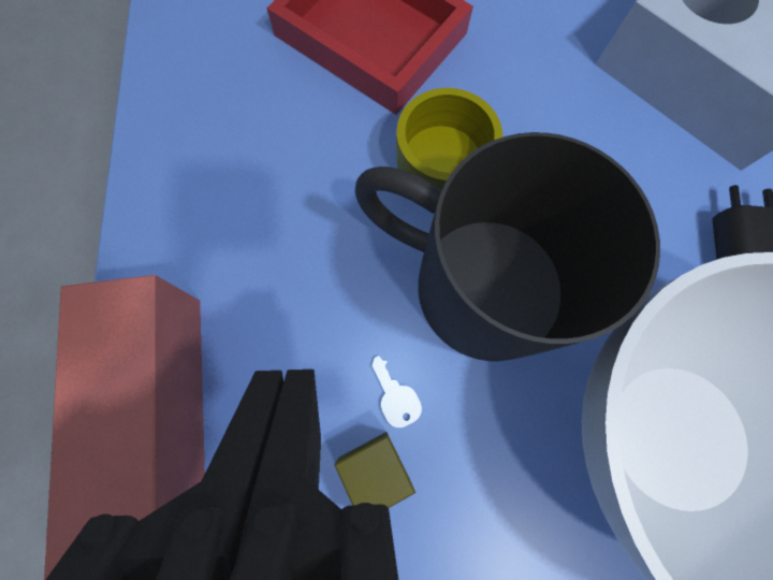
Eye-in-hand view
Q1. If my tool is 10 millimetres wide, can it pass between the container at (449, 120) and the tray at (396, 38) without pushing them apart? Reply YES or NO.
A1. YES

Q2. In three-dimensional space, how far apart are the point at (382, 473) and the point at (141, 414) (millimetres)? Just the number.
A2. 101

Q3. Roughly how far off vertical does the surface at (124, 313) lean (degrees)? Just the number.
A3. 90

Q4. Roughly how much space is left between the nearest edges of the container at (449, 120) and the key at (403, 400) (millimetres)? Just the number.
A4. 93

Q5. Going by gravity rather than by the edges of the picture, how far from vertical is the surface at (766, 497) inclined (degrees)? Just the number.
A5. 45

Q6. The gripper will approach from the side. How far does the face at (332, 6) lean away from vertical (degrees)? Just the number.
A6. 90

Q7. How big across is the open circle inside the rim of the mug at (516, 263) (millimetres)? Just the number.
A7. 79

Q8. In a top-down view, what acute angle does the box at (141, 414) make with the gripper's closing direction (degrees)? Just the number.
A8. 84

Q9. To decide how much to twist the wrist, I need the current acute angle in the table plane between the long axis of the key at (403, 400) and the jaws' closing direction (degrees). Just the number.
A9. 65

